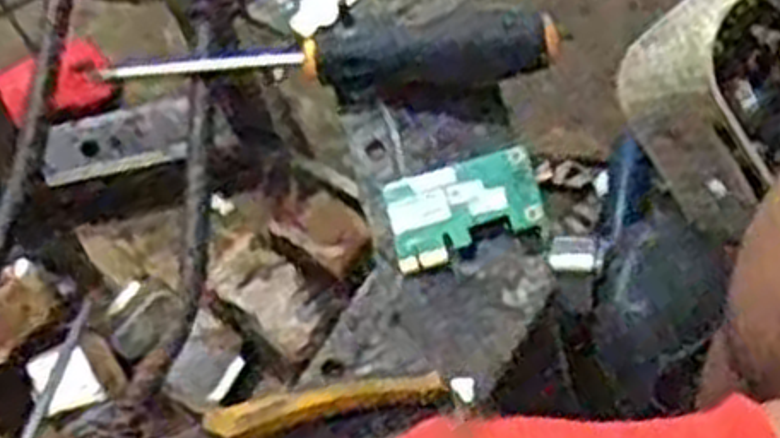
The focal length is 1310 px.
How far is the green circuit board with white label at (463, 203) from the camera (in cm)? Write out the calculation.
Edges: (389, 232), (540, 188)
True size ≈ 6.7 cm
Apparent size = √((540 - 389)² + (232 - 188)²) = 157 px
Depth = focal length × true size / apparent size = 1310 × 6.7 / 157 = 55.9 cm
